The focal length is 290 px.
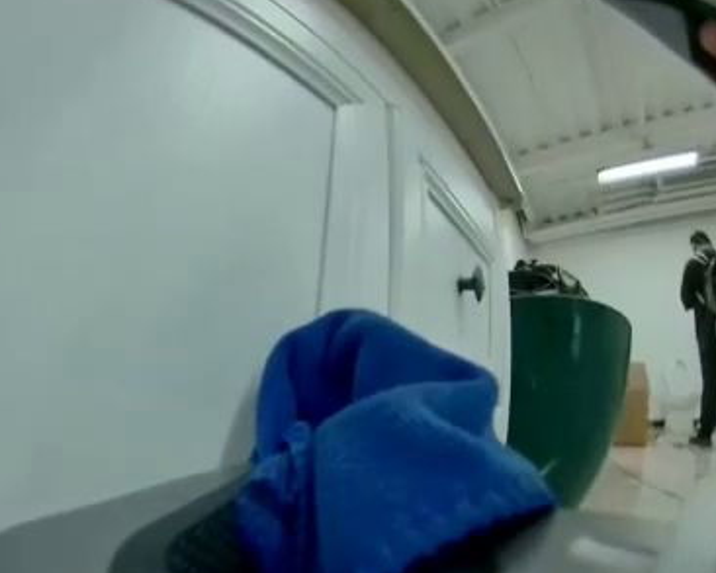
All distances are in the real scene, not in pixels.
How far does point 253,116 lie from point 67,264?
0.325 feet

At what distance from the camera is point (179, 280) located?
8.3 centimetres

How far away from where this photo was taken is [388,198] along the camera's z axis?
189mm

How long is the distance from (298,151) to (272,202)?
0.117ft

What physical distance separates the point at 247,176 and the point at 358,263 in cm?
7.0

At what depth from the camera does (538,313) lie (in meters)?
0.777

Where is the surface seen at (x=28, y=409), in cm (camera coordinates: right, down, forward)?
(-8.1, 3.0, 4.1)

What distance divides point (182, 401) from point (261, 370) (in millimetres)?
32

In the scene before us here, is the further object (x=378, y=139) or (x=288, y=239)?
(x=378, y=139)

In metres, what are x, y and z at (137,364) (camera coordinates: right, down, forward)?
(-0.063, 0.022, 0.068)

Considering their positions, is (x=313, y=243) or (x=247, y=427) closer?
(x=247, y=427)

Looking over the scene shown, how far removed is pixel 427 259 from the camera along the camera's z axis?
224mm

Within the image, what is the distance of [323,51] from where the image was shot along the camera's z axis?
0.538ft

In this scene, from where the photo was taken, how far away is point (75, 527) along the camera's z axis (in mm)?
41

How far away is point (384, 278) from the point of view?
0.170 meters

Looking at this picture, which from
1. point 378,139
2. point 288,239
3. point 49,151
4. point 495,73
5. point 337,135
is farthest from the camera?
point 495,73

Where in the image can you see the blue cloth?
(380, 462)

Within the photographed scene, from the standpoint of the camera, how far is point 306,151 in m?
0.141
